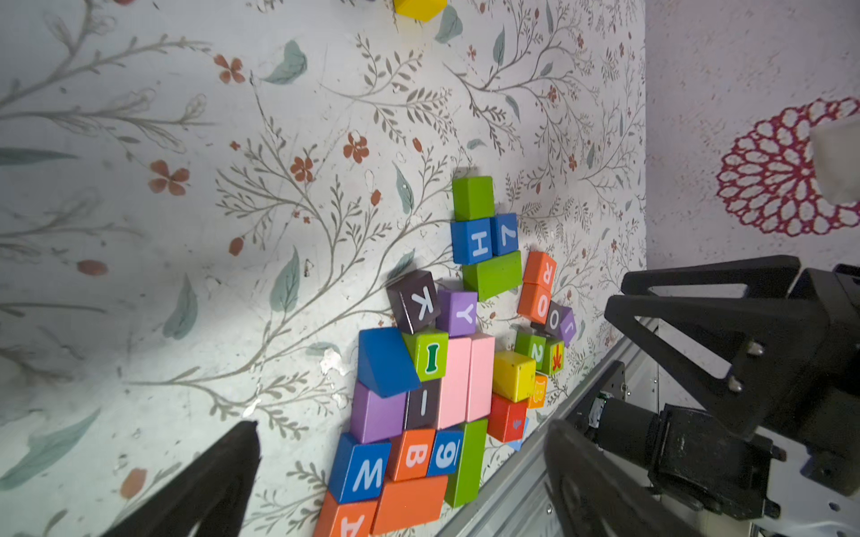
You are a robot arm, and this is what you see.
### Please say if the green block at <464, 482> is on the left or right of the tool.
right

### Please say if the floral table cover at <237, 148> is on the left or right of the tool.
left

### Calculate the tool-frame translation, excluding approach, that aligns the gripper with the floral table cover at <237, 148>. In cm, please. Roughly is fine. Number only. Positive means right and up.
(-9, 7)

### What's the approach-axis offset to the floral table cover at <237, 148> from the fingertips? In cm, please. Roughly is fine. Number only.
9

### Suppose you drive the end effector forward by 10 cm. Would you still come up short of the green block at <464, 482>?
no

